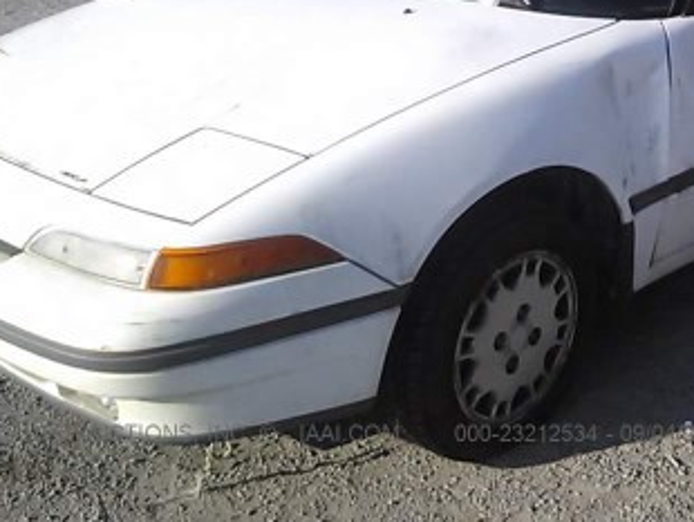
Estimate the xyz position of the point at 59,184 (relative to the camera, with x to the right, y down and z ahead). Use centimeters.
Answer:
(-64, -17, 268)

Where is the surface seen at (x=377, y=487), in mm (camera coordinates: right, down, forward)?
(80, 575, 3054)

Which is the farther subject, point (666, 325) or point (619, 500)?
point (666, 325)

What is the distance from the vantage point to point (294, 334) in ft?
8.38

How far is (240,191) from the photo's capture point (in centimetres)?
252

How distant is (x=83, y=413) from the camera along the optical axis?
268cm

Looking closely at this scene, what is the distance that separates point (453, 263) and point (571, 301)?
0.53m

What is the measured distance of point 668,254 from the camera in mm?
3370

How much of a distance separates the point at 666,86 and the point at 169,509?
171cm

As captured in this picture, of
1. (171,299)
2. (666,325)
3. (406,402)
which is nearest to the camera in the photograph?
(171,299)

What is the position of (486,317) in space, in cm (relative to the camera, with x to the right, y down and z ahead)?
(35, 14, 292)

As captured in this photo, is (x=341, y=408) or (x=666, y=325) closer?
(x=341, y=408)

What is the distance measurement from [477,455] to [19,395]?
1.32 m

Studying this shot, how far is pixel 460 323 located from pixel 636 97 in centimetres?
82

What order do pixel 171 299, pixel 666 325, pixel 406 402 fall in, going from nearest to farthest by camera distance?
pixel 171 299, pixel 406 402, pixel 666 325

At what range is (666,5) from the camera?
322 cm

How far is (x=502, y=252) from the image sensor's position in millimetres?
2842

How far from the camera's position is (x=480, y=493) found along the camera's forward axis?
3.01 metres

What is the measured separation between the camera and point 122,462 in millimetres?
3159

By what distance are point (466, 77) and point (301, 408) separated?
0.89m

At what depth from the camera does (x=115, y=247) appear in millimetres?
2494

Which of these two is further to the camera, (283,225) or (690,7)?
(690,7)

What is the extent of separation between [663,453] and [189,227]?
1482 mm
